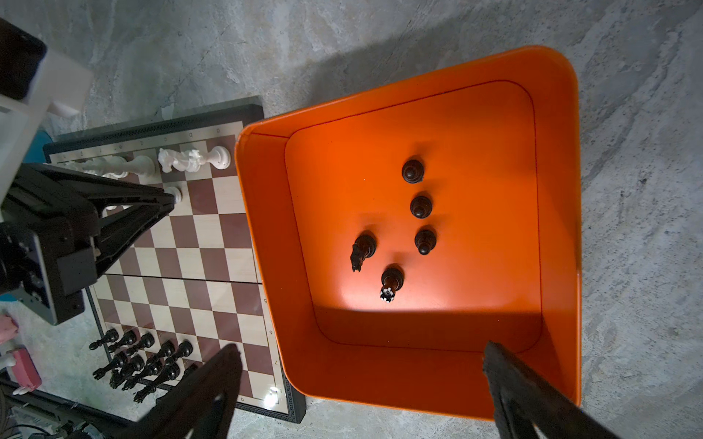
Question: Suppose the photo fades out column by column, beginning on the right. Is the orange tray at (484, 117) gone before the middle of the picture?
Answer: yes

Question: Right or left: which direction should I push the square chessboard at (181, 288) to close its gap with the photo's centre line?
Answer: right

